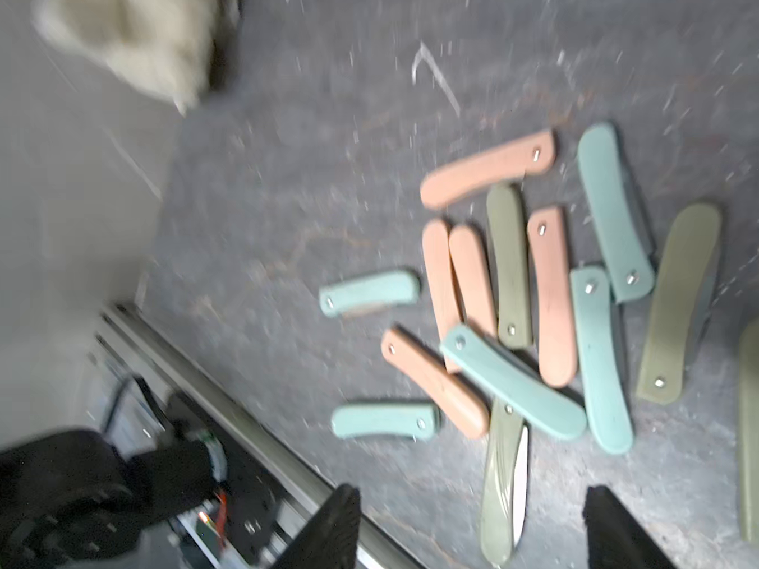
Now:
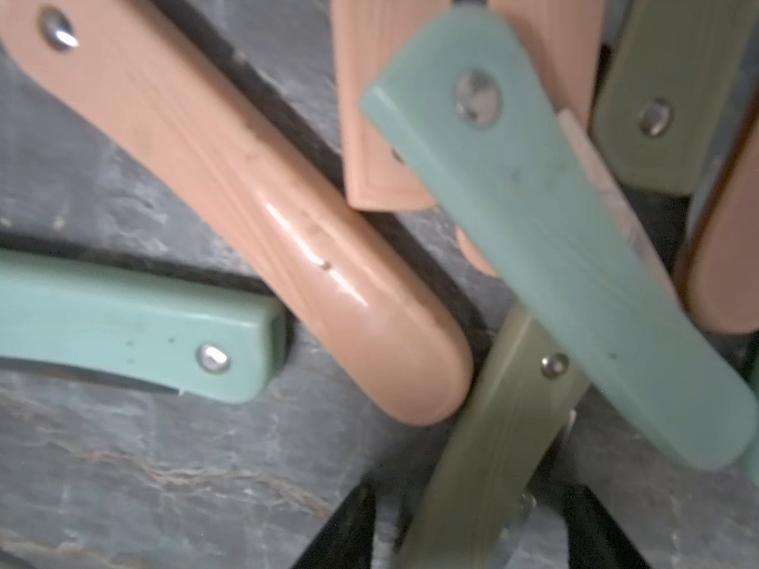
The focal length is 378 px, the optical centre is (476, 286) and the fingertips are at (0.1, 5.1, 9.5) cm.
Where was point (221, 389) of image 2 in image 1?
[423, 433]
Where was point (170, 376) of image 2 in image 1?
[410, 432]
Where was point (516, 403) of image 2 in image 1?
[502, 425]
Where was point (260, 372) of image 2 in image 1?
[432, 426]
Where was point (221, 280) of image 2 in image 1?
[423, 402]
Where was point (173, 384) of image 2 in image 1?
[411, 434]
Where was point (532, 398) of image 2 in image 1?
[506, 423]
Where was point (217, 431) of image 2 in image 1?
[424, 457]
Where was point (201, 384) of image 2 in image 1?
[418, 433]
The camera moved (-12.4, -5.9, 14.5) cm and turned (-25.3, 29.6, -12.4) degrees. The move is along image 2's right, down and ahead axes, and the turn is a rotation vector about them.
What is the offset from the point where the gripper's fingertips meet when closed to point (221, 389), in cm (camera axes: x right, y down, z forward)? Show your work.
Match in image 1: (423, 433)
Lens distortion: small, but non-square pixels can throw off triangulation
Depth ≈ 7.7 cm
Right of the camera = (x − centre x) × depth ÷ focal length = (221 − 476) × 7.7 ÷ 378 = -5.2 cm
Down from the camera = (y − centre y) × depth ÷ focal length = (389 − 286) × 7.7 ÷ 378 = 2.1 cm
From the fingertips = (right, down, depth) − fingertips = (-5.2, 2.1, 7.7) − (0.1, 5.1, 9.5) = (-5.3, -3.0, -1.8) cm
Between the fingers? no
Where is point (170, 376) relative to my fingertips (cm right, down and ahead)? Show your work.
Match in image 1: (410, 432)
Lens distortion: small, but non-square pixels can throw off triangulation
Depth ≈ 7.7 cm
Right of the camera = (x − centre x) × depth ÷ focal length = (170 − 476) × 7.7 ÷ 378 = -6.2 cm
Down from the camera = (y − centre y) × depth ÷ focal length = (376 − 286) × 7.7 ÷ 378 = 1.8 cm
From the fingertips = (right, down, depth) − fingertips = (-6.2, 1.8, 7.7) − (0.1, 5.1, 9.5) = (-6.3, -3.3, -1.8) cm
Between the fingers? no
